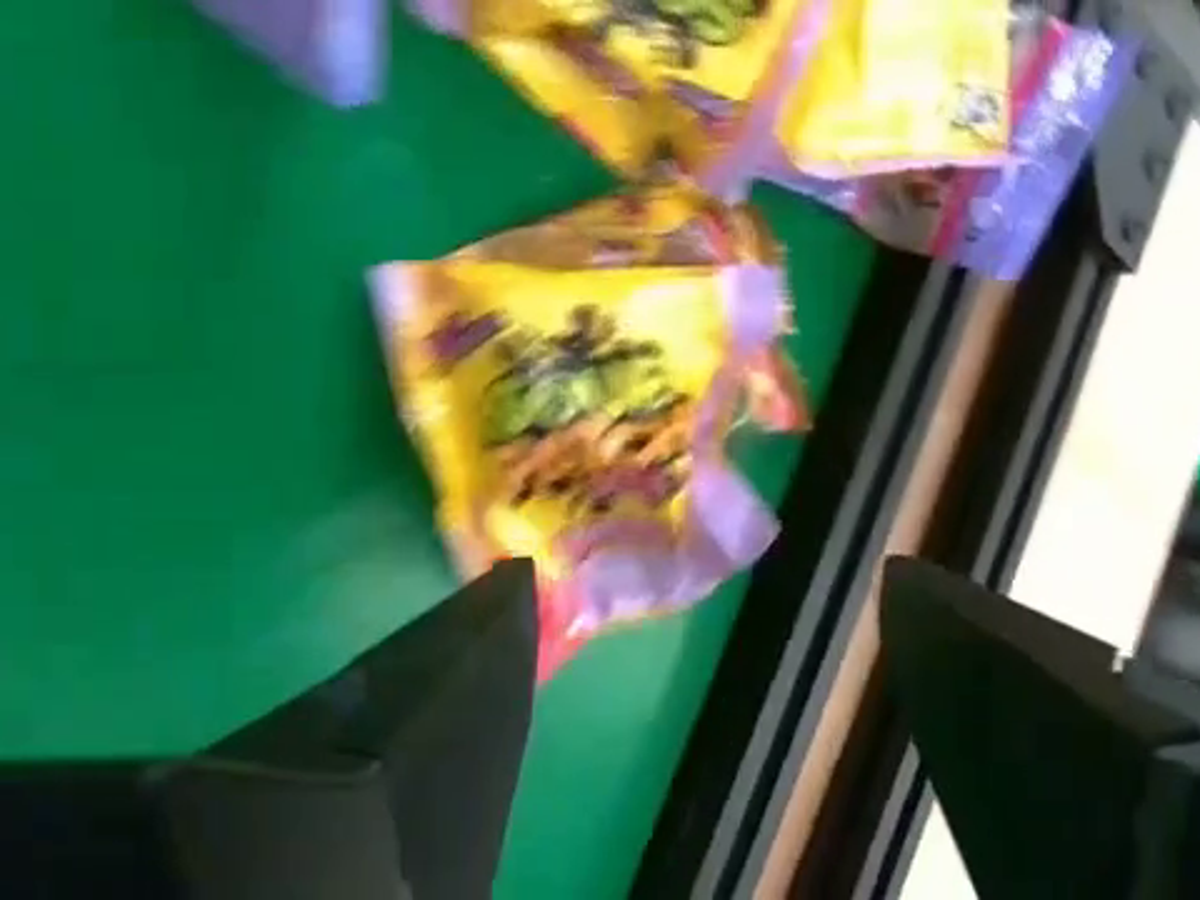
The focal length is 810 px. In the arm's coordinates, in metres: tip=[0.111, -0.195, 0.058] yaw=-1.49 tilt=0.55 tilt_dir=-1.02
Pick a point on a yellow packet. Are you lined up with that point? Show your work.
Yellow packet: pixel (901, 91)
Spot straight below the gripper: (590, 527)
Error right in the image: about 0.072 m
Error up in the image: about 0.087 m
Image right, in the arm's axes = (cos(yaw), sin(yaw)) = (cos(-1.49), sin(-1.49)) = (0.081, -0.997)
Image up, in the arm's axes = (-sin(yaw), cos(yaw)) = (0.997, 0.081)
Move = error right * image right + error up * image up = 0.072 * (0.081, -0.997) + 0.087 * (0.997, 0.081) = (0.093, -0.065) m
Goal = tip + move = (0.111, -0.195) + (0.093, -0.065) = (0.204, -0.260) m
Length of the move = sqrt(0.093^2 + (-0.065)^2) = 0.113 m
Lined up (within 0.02 m)? 0.113 >= 0.02, so no
